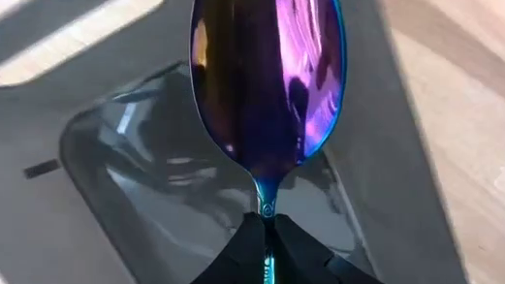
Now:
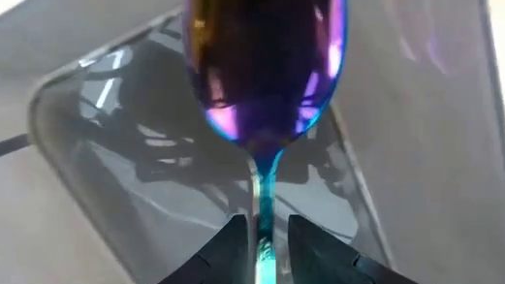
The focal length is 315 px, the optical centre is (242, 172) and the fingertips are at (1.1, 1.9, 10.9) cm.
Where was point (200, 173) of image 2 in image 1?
[206, 194]
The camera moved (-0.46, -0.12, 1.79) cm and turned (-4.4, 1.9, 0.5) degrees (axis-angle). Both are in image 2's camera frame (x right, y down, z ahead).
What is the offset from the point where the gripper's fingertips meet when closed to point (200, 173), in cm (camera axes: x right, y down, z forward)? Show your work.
Match in image 1: (206, 194)
Lens distortion: small
Without the rotation = (206, 194) rotated by (4.4, -1.9, -0.5) degrees = (196, 170)
Shift in x = 196 - 200 = -4 px, too small to triangulate
Depth ≈ 14.9 cm
Right of the camera = (x - centre x) · depth / focal length = (200 - 242) · 14.9 / 315 = -2.0 cm
Down from the camera = (y - centre y) · depth / focal length = (173 - 172) · 14.9 / 315 = 0.0 cm
Offset = (right, down, depth) - fingertips = (-2.0, 0.0, 14.9) - (1.1, 1.9, 10.9) = (-3.1, -1.9, 4.0) cm
Is that point where the fingertips would close? no
